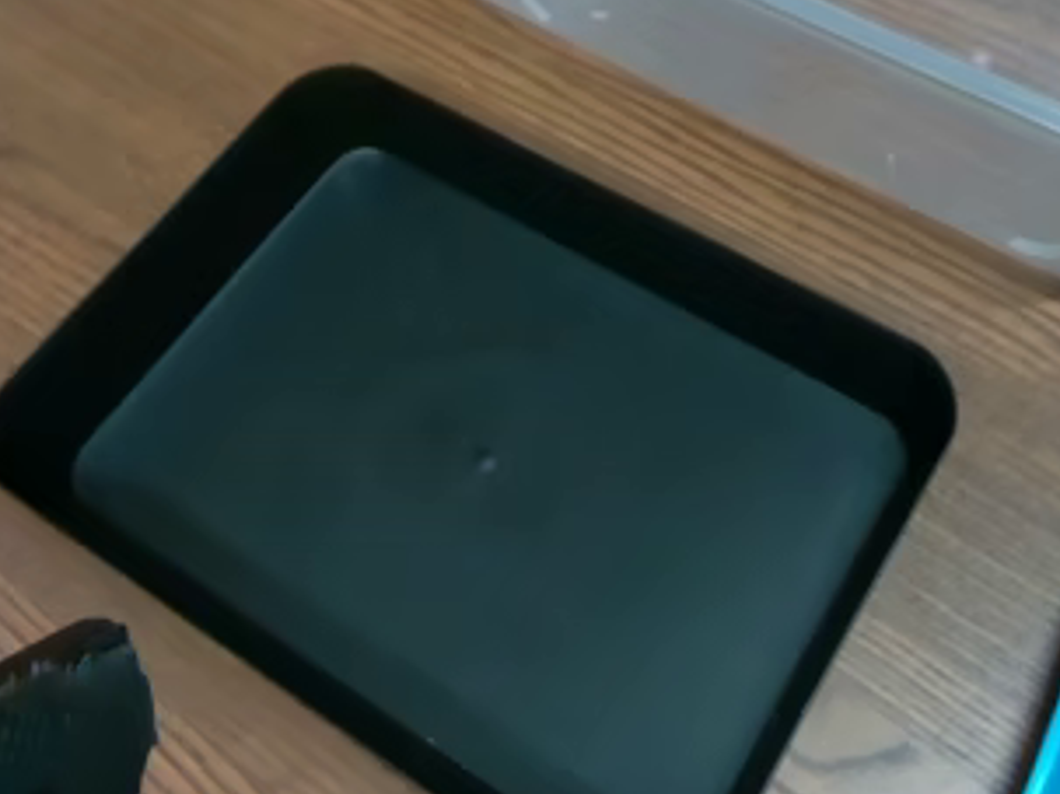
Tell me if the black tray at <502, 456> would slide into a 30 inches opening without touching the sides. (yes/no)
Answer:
Yes.
